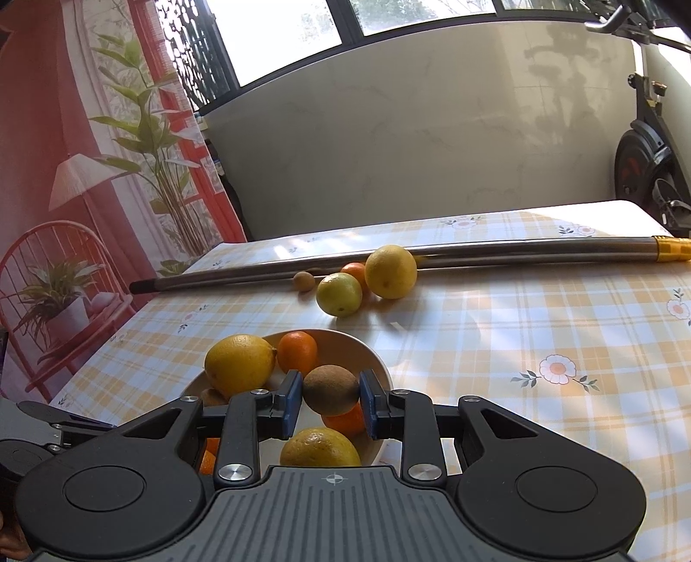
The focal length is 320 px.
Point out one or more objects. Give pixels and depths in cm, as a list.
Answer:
- kiwi [331,389]: 13.1 cm

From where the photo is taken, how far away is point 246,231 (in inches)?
74.31

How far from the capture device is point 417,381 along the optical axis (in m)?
0.244

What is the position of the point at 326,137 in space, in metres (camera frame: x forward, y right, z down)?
(1.419, -0.021, -0.797)

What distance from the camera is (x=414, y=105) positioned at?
1.176m

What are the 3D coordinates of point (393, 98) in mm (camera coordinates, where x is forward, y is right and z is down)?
(1190, 275, -891)

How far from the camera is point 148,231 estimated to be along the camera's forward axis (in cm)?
90.4

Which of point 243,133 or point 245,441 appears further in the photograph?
point 243,133

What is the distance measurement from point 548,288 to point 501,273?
2.35 inches

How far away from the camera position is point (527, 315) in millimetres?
256

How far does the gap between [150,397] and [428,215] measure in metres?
1.415

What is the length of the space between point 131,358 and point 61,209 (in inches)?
24.31

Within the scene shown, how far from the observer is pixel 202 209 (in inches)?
41.44

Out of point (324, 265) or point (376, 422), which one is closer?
point (376, 422)

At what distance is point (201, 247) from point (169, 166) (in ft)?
1.031

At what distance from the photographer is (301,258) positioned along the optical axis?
0.444m

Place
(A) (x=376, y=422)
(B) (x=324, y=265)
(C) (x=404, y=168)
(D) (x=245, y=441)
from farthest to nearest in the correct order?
(C) (x=404, y=168)
(B) (x=324, y=265)
(A) (x=376, y=422)
(D) (x=245, y=441)

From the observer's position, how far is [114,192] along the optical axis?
0.786m
